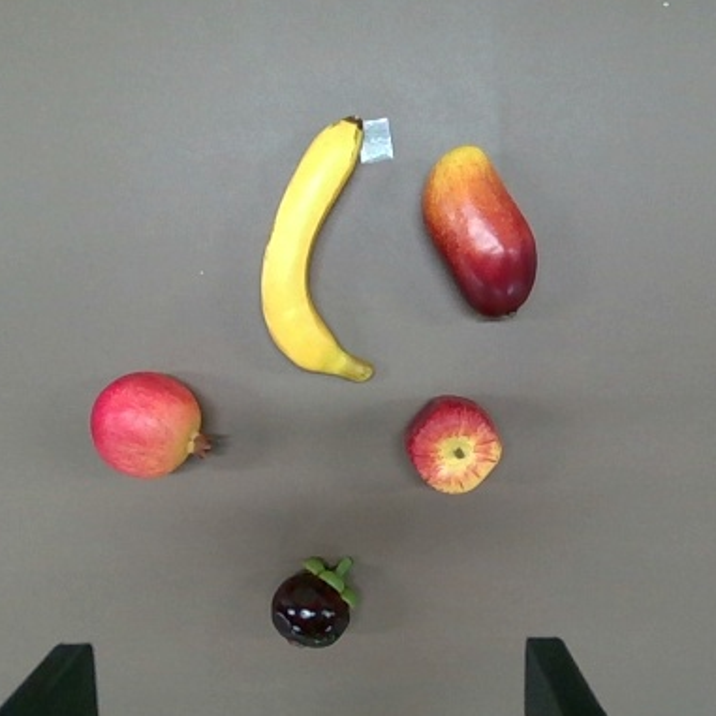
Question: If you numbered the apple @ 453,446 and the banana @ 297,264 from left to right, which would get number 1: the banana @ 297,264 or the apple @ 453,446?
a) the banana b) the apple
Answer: a)

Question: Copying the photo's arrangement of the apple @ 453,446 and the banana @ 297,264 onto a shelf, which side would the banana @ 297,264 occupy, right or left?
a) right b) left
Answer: b)

